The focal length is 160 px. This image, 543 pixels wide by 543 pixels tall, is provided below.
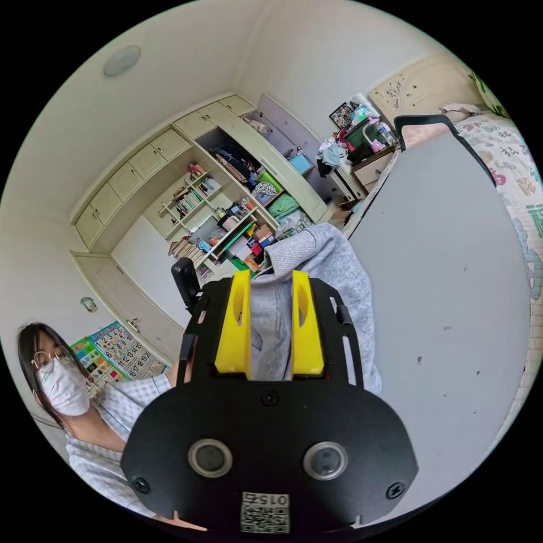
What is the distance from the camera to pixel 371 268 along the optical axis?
305mm

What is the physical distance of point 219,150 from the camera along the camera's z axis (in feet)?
6.118

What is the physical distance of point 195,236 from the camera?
2.172 metres

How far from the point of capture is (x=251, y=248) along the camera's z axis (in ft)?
7.755

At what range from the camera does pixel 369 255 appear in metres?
0.339

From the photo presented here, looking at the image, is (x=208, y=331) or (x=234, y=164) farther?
(x=234, y=164)

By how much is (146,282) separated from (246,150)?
2.602 metres

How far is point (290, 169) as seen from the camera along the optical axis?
82.29 inches

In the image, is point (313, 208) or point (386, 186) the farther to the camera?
point (313, 208)

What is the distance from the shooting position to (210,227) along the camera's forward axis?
2241 mm

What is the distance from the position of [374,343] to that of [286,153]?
10.325 feet

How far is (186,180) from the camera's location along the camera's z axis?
2.091 metres

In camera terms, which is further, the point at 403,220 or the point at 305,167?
the point at 305,167

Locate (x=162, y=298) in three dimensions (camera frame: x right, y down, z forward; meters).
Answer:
(-1.834, 0.391, 2.266)

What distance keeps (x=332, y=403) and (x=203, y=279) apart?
7.360ft

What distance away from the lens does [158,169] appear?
1.570 m

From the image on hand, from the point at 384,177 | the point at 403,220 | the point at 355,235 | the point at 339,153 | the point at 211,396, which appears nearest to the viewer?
the point at 211,396

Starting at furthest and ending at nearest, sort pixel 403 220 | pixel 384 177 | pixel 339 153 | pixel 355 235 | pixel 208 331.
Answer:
pixel 339 153
pixel 384 177
pixel 355 235
pixel 403 220
pixel 208 331

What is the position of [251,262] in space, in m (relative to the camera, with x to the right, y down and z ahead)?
(-0.303, -0.195, 2.339)

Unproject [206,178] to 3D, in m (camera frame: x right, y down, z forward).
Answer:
(-1.077, -1.582, 2.210)

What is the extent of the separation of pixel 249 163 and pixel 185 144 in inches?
40.37

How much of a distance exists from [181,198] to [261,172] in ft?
4.234

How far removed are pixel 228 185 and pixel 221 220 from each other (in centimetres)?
58.9
